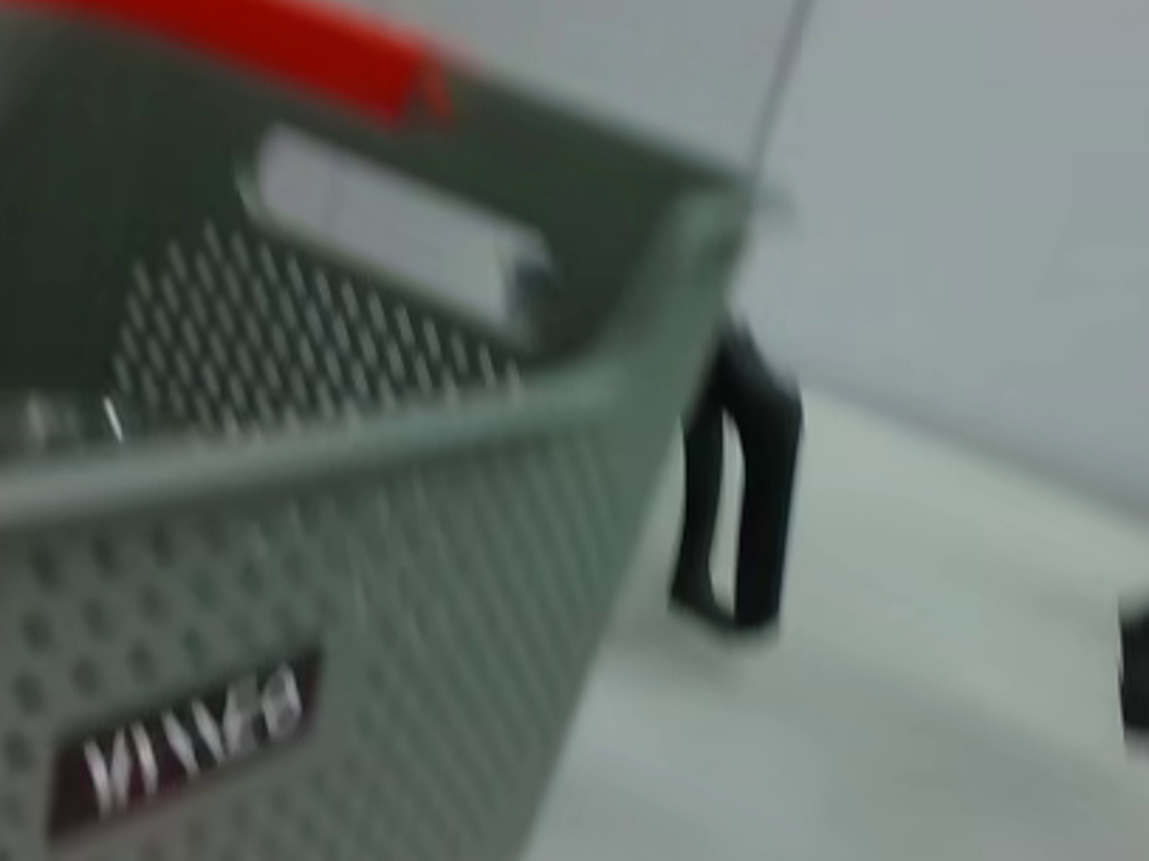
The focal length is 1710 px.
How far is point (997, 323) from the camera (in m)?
0.941
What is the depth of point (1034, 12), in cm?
89.2
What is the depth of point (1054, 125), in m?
0.900
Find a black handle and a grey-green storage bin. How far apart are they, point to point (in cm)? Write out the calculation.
Black handle: at (743, 393), depth ≈ 55.9 cm
Grey-green storage bin: at (117, 741), depth ≈ 26.9 cm
Difference across the image ≈ 14.5 cm
Depth difference = 55.9 − 26.9 = 29.0 cm
Straight-line distance = √(difference across the image² + depth difference²) = √(14.5² + 29.0²) = 32.4 cm
